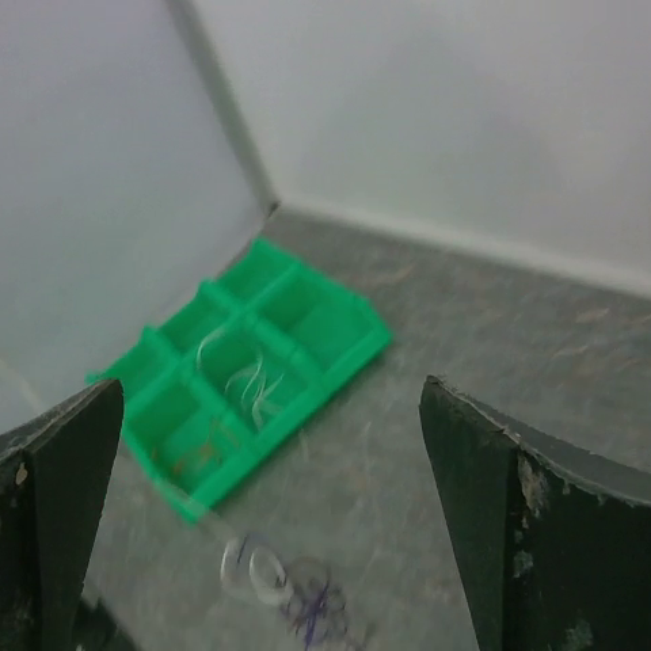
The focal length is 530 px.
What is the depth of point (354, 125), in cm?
83.3
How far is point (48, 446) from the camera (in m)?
0.101
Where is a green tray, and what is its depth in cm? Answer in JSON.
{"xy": [254, 383], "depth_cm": 80.4}
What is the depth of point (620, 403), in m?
0.597
